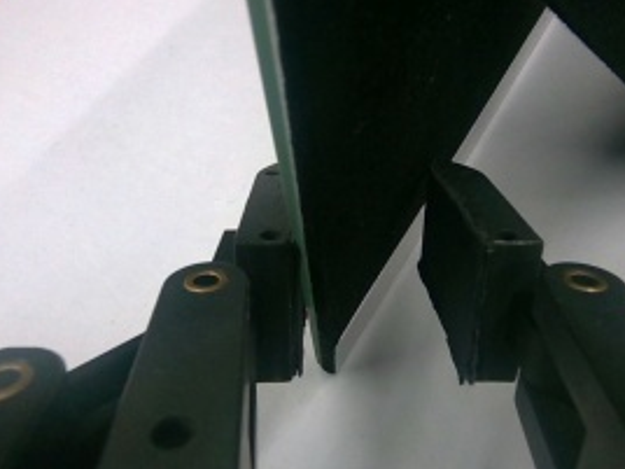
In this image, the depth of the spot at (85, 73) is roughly 24.2 cm.
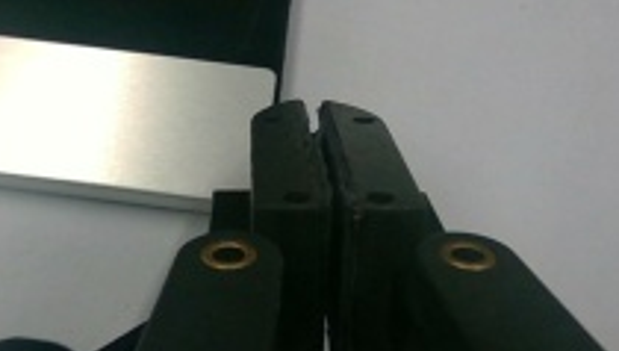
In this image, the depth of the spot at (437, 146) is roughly 11.9 cm.
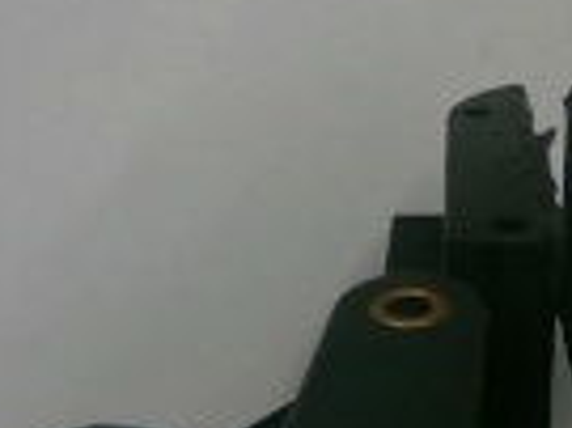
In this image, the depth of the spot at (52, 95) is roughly 14.6 cm.
